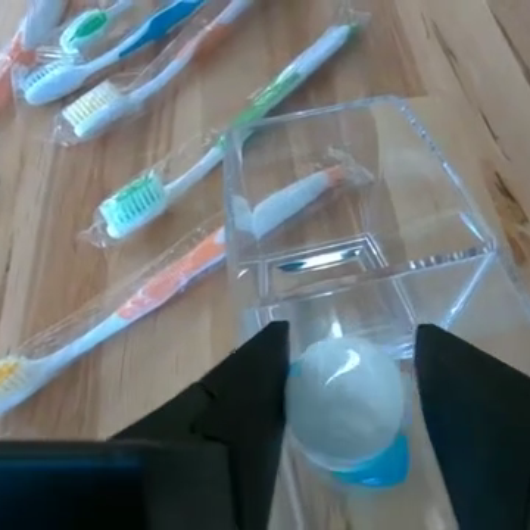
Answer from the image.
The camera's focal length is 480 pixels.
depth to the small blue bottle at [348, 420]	8.4 centimetres
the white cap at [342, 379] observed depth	8.6 centimetres
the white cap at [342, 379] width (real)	2.1 centimetres
